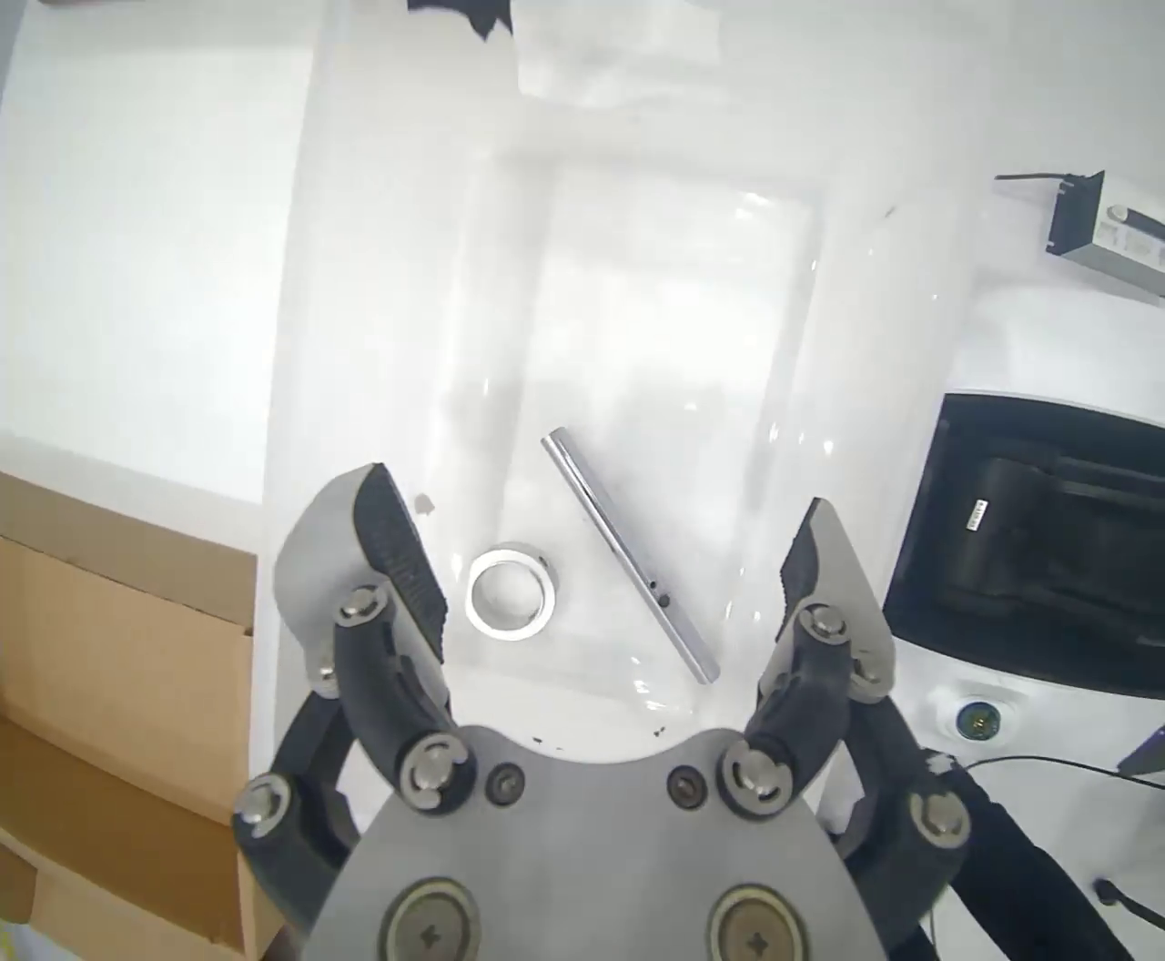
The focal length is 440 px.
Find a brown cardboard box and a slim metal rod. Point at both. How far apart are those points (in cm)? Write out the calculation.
Brown cardboard box: at (123, 619), depth: about 26.4 cm
Slim metal rod: at (681, 632), depth: about 22.2 cm
Offset across the image: about 34.8 cm
Depth offset = 26.4 - 22.2 = 4.2 cm
Total distance = sqrt(offset across the image^2 + depth offset^2) = sqrt(34.8^2 + 4.2^2) = 35.1 cm
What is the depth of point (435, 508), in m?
0.232
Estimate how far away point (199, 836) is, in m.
0.252
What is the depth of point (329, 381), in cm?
22.7
